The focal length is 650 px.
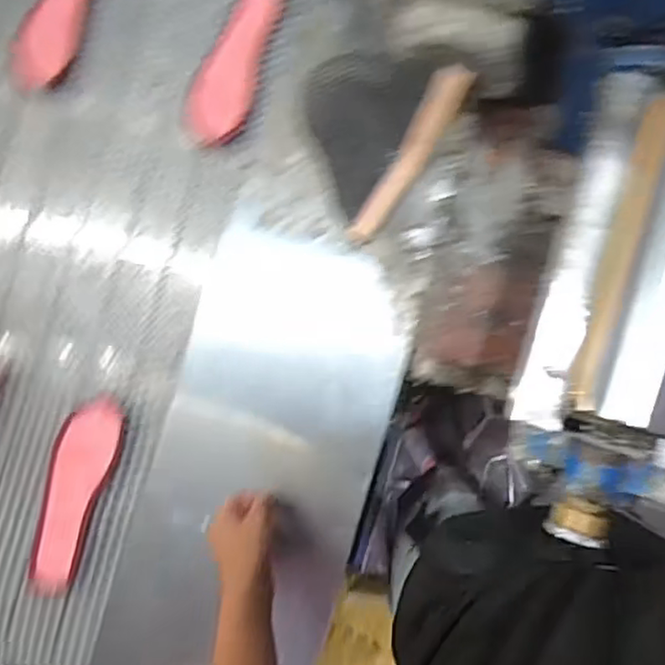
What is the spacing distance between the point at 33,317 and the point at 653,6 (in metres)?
0.784

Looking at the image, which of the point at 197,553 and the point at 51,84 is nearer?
the point at 197,553

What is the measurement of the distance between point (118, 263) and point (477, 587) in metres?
0.602

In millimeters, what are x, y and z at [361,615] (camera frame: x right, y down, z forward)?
(45, 401, 951)

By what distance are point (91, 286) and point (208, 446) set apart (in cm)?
26.7

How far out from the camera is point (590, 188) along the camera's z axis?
45.2 centimetres

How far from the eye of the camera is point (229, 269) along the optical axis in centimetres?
76.6

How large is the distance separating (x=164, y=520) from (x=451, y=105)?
579 millimetres

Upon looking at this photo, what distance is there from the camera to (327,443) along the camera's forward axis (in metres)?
0.739

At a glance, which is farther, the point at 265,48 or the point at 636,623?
the point at 265,48

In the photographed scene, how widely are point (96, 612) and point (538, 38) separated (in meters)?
0.798

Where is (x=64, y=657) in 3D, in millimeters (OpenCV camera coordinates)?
(-321, 390, 839)

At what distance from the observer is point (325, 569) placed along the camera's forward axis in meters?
0.720

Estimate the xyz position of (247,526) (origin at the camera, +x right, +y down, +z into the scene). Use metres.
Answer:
(-0.083, 0.193, 0.675)

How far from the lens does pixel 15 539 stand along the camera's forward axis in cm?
85.9

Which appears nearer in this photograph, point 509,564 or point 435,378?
point 509,564

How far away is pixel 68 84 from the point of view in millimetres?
862

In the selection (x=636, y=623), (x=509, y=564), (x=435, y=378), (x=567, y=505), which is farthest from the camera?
(x=435, y=378)

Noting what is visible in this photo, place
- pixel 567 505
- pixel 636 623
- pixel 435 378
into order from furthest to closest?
pixel 435 378 > pixel 567 505 > pixel 636 623

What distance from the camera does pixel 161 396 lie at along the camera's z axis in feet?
2.710

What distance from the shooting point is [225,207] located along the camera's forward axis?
81.5 centimetres

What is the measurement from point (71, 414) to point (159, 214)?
276 millimetres

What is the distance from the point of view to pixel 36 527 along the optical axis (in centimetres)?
84.3
